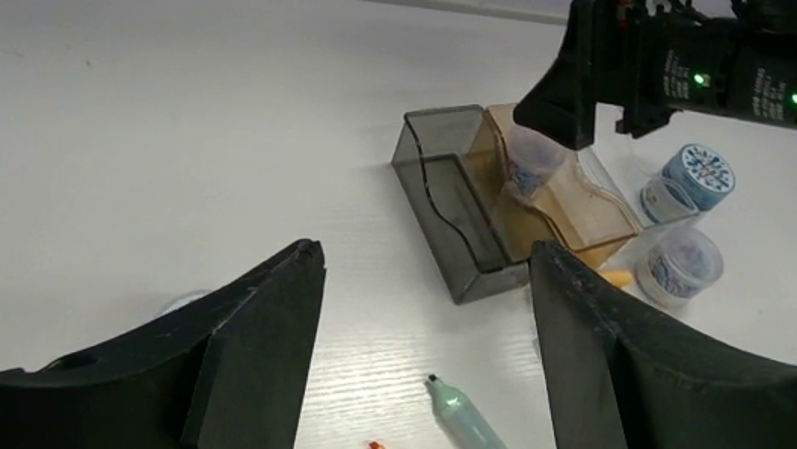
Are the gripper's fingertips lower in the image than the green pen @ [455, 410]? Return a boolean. False.
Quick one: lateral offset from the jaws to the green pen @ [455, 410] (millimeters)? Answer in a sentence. The horizontal offset in the image from the tool tip to the green pen @ [455, 410] is 11 mm right.
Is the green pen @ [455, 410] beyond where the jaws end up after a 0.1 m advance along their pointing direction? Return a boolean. False
